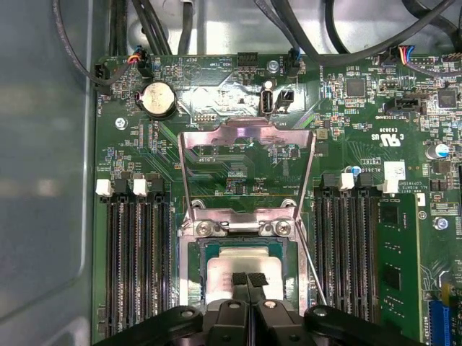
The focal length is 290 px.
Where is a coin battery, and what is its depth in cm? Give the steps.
Pixel: (158, 98)
Edges: (145, 85), (170, 115)
Size in the image = sqrt((170 - 145)^2 + (115 - 85)^2) = 39 px
True size ≈ 2.3 cm
Depth = focal length * true size / size in the image = 290 * 2.3 / 39 = 17.1 cm
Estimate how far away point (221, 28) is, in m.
0.196
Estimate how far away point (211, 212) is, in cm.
17.2
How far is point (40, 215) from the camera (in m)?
0.129
